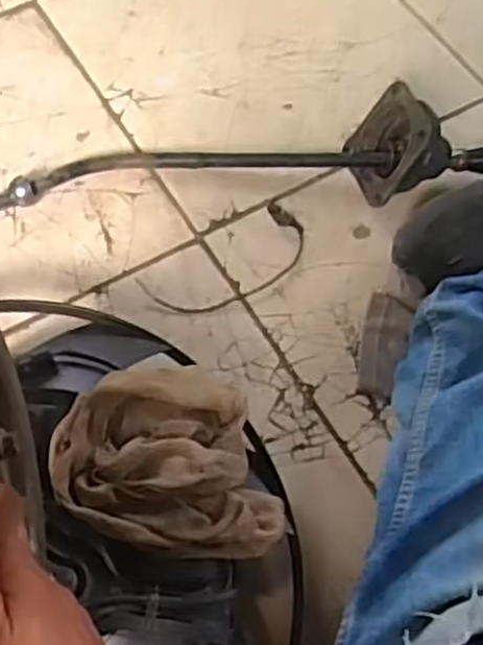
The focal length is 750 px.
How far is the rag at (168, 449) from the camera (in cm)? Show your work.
Endpoints: (54, 498), (279, 498)
True size ≈ 17.7 cm
Size in pixels = 279 - 54 = 225 px
Distance from the camera = focal length * true size / size in pixels = 750 * 17.7 / 225 = 59.0 cm
